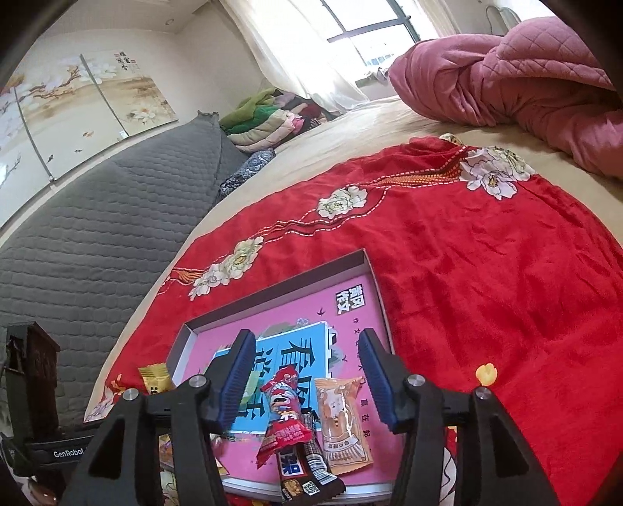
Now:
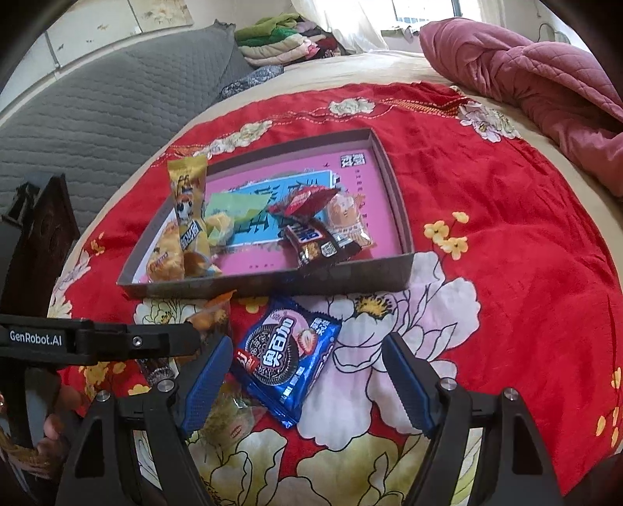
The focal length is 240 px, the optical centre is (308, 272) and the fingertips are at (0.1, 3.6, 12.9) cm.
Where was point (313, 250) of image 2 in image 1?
[295, 488]
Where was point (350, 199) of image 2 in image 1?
[340, 398]
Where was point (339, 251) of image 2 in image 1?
[322, 490]
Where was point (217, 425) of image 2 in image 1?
out of view
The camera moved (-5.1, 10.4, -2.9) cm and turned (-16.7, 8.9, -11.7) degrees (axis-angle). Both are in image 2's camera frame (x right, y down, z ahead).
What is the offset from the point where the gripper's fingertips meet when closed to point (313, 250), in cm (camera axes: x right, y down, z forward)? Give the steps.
In image 1: (295, 488)
Lens distortion: too large to triangulate
Depth by eye ≈ 15.6 cm
Right of the camera = (x - centre x) · depth / focal length = (313 - 308) · 15.6 / 240 = 0.3 cm
Down from the camera = (y - centre y) · depth / focal length = (250 - 272) · 15.6 / 240 = -1.4 cm
Offset = (right, down, depth) - fingertips = (0.3, -1.4, 15.6) - (0.1, 3.6, 12.9) = (0.2, -5.0, 2.7) cm
Between the fingers? no
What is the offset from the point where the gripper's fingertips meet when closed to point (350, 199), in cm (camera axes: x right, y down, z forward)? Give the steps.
In image 1: (340, 398)
Lens distortion: too large to triangulate
Depth by eye ≈ 19.6 cm
Right of the camera ≈ 3.5 cm
Down from the camera ≈ -6.2 cm
Offset = (right, down, depth) - fingertips = (3.5, -6.2, 19.6) - (0.1, 3.6, 12.9) = (3.4, -9.8, 6.7) cm
Between the fingers? no
